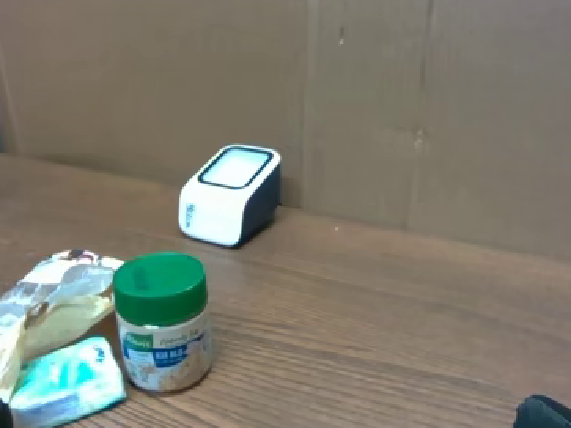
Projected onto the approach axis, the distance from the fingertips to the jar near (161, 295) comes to 0.221 m.
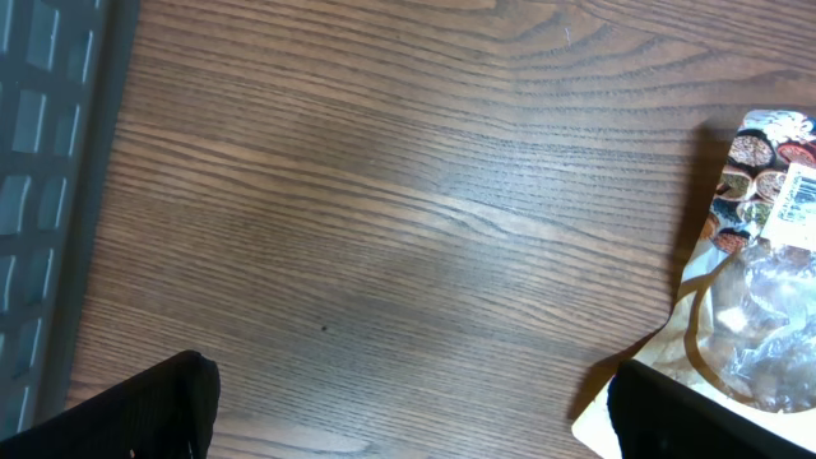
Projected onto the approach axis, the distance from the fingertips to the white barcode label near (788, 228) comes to 0.114 m.
